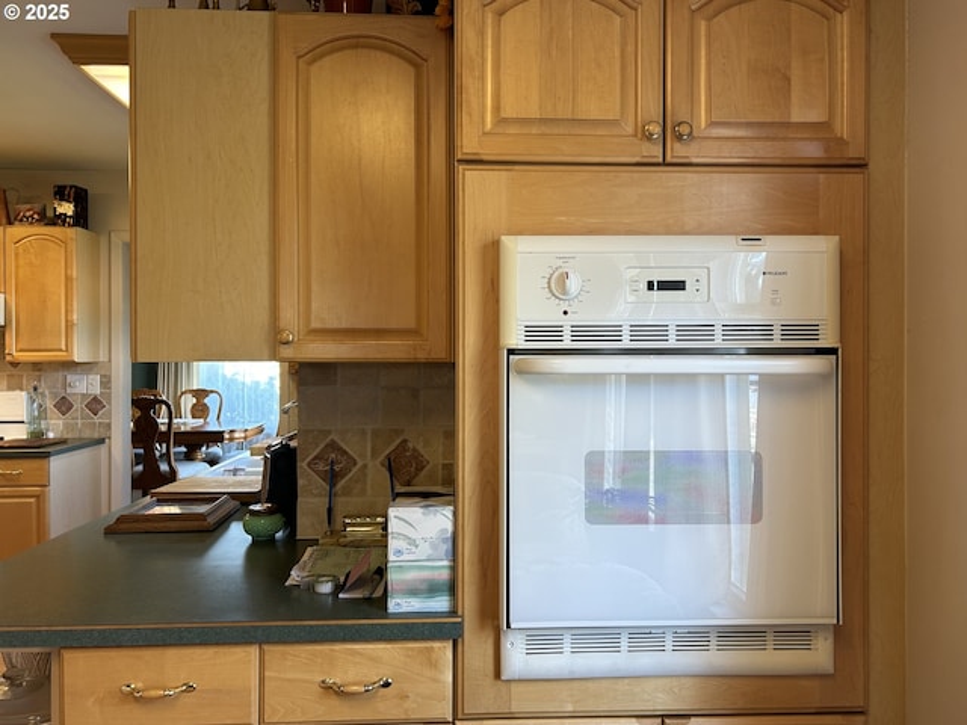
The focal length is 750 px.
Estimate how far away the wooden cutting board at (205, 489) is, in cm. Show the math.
Edge pixels: (150, 491), (261, 491)
True size: about 38.5 cm
Apparent size = 261 - 150 = 111 px
Distance from the camera = focal length * true size / apparent size = 750 * 38.5 / 111 = 260.1 cm
